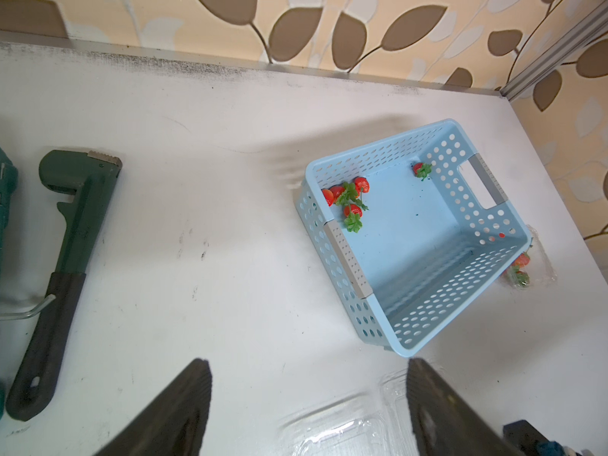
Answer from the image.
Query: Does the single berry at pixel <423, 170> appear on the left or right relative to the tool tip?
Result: right
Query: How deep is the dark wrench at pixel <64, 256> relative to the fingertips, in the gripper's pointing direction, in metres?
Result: 0.133
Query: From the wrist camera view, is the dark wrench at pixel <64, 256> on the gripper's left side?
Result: Yes.
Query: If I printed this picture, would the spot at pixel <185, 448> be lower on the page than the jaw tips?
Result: Yes.
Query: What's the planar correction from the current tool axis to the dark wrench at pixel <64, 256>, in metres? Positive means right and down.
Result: (-0.224, 0.040)
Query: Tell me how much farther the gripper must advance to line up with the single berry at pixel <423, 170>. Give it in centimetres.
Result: 36.5
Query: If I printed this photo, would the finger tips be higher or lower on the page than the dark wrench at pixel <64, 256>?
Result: Lower.
